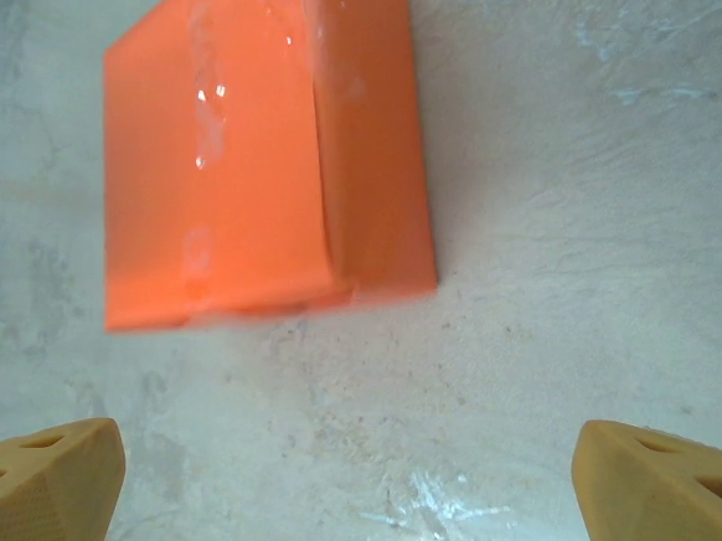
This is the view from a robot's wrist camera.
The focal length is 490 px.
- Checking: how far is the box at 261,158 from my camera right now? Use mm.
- 170 mm.
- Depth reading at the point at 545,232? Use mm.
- 185 mm.
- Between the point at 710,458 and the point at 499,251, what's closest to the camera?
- The point at 710,458.
